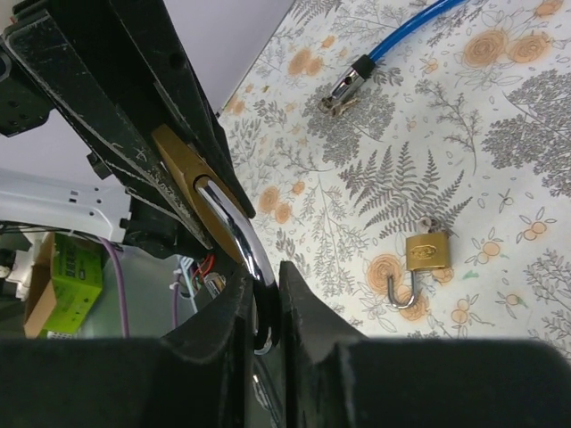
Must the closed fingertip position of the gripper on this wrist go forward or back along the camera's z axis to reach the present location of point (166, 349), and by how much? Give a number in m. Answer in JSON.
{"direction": "back", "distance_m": 0.116}

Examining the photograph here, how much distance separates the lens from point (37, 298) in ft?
2.934

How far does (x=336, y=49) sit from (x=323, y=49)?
0.029 m

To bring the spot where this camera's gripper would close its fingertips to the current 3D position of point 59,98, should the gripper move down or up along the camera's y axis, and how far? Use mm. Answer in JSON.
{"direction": "up", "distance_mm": 70}

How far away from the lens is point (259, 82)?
0.655 metres

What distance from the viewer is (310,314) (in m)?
0.089

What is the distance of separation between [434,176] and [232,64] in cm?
53.3

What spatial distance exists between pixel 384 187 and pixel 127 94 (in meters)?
0.292

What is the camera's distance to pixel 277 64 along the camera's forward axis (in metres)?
0.630

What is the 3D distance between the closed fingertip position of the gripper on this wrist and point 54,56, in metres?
0.124

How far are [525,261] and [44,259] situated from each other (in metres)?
1.060

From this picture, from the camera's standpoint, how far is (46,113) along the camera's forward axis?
27.5 cm

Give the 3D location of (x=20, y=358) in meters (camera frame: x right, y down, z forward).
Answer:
(-0.023, 0.013, 0.032)

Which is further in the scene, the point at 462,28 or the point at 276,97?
the point at 276,97

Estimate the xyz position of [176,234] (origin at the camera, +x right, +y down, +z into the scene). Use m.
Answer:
(-0.151, 0.028, 0.526)

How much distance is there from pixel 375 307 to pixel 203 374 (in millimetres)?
358

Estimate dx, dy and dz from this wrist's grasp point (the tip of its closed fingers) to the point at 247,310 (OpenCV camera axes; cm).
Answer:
(-0.3, 0.4, -5.4)

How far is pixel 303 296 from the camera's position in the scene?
0.102 m

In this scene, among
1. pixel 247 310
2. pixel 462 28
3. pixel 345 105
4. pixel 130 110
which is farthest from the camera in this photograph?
pixel 345 105

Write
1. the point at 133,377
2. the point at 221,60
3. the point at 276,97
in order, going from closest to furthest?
the point at 133,377, the point at 276,97, the point at 221,60

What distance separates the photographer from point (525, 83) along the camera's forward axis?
1.120 feet

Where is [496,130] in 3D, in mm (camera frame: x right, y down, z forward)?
(186, -73, 346)

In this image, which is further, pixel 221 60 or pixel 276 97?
pixel 221 60

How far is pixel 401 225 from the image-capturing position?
0.383m

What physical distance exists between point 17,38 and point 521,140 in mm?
353

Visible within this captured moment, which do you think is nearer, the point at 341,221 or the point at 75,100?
the point at 75,100

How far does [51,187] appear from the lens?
0.454 m
